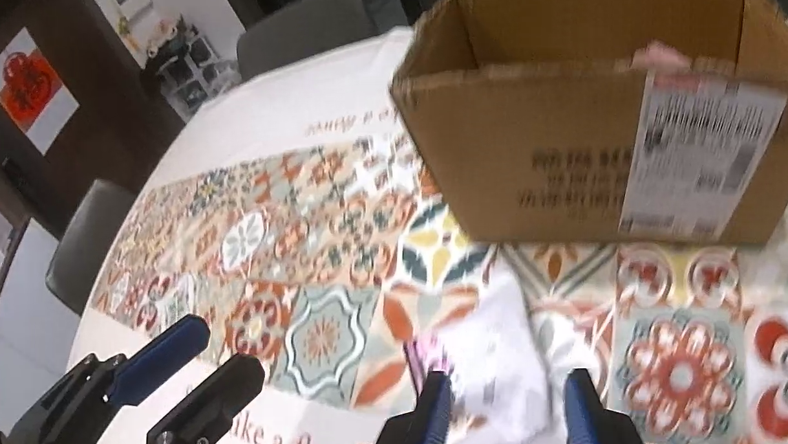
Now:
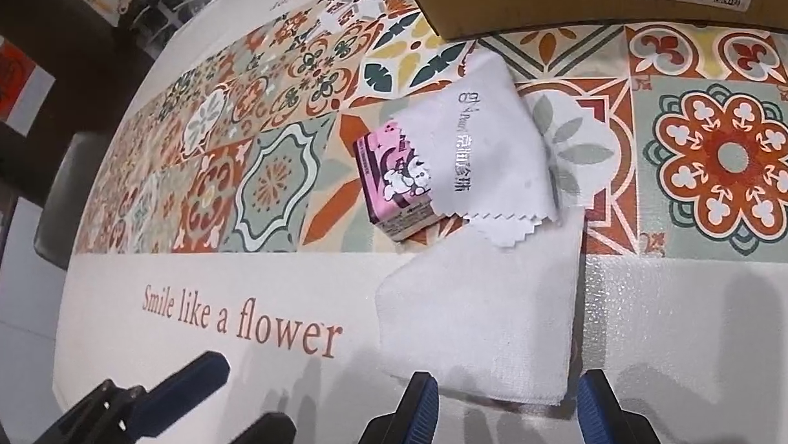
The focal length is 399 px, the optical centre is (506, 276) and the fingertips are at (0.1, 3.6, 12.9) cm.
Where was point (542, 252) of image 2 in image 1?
out of view
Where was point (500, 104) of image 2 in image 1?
[517, 335]
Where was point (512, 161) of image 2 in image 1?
[523, 385]
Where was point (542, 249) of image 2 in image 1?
out of view
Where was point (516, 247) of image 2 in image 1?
out of view
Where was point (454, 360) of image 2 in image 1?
out of view
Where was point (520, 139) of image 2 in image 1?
[530, 370]
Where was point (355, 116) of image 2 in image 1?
[396, 301]
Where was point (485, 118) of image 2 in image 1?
[506, 348]
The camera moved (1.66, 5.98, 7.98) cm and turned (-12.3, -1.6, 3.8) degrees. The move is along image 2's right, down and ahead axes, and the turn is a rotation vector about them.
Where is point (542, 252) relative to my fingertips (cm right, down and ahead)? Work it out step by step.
In image 1: out of view, so can't triangulate
Estimated depth ≈ 15.0 cm
Right of the camera = (x - centre x) * depth / focal length = (542 - 506) * 15.0 / 399 = 1.4 cm
Down from the camera = (y - centre y) * depth / focal length = (252 - 276) * 15.0 / 399 = -0.9 cm
Offset = (right, down, depth) - fingertips = (1.4, -0.9, 15.0) - (0.1, 3.6, 12.9) = (1.3, -4.5, 2.1) cm
If I closed now, would that point be between the fingertips? no
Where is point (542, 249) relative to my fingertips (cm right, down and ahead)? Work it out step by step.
In image 1: out of view, so can't triangulate
Estimated depth ≈ 15.0 cm
Right of the camera = (x - centre x) * depth / focal length = (542 - 506) * 15.0 / 399 = 1.4 cm
Down from the camera = (y - centre y) * depth / focal length = (249 - 276) * 15.0 / 399 = -1.0 cm
Offset = (right, down, depth) - fingertips = (1.4, -1.0, 15.0) - (0.1, 3.6, 12.9) = (1.3, -4.6, 2.1) cm
If I closed now, would that point be between the fingertips? no
